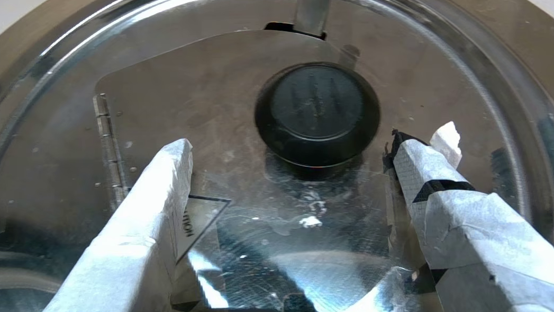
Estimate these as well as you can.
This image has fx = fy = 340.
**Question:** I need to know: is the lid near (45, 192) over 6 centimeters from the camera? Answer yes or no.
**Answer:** Yes.

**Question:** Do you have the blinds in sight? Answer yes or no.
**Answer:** No.

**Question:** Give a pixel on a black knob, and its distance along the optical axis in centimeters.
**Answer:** (316, 110), 12.0 centimeters

